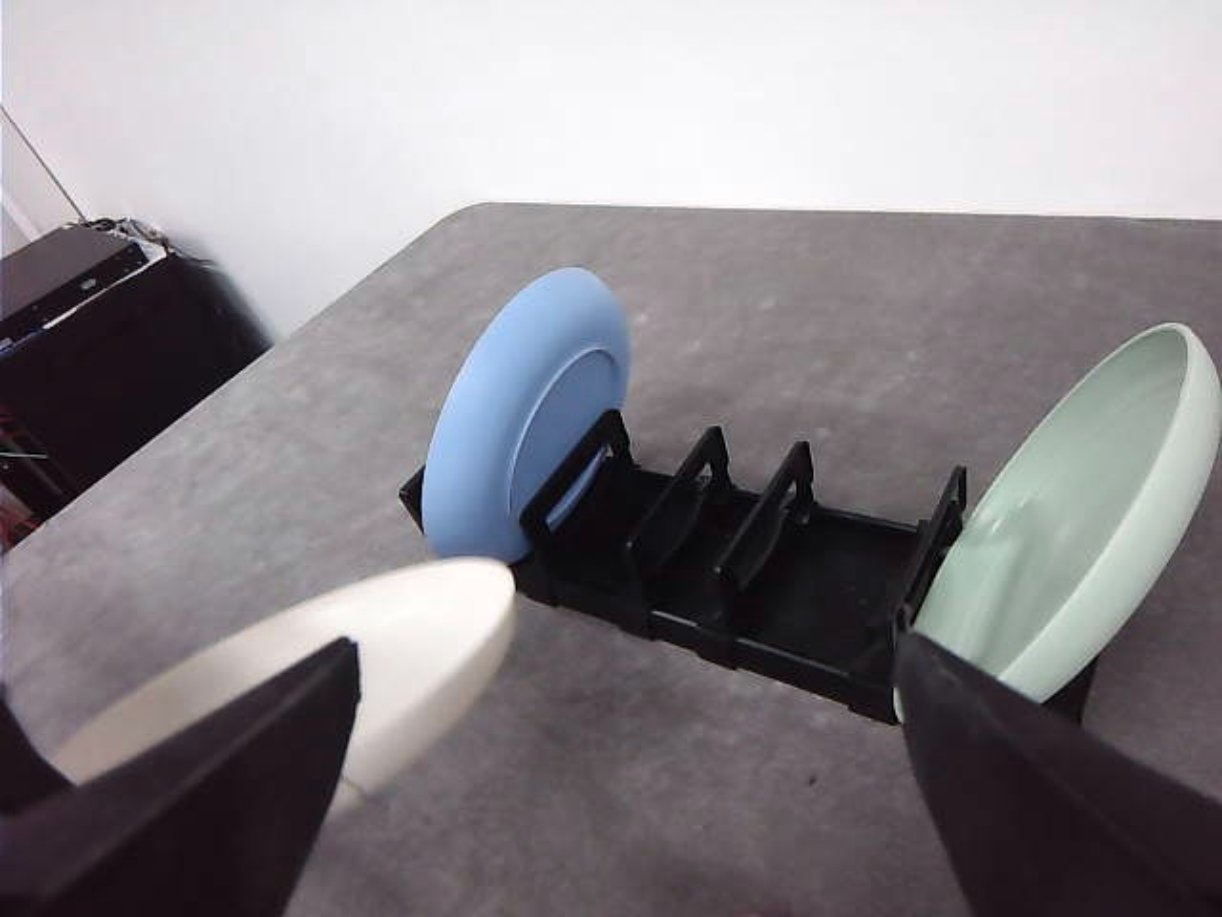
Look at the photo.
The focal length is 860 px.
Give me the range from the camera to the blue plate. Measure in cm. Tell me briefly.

46.6cm or so.

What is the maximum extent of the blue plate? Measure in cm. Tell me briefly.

18.3cm or so.

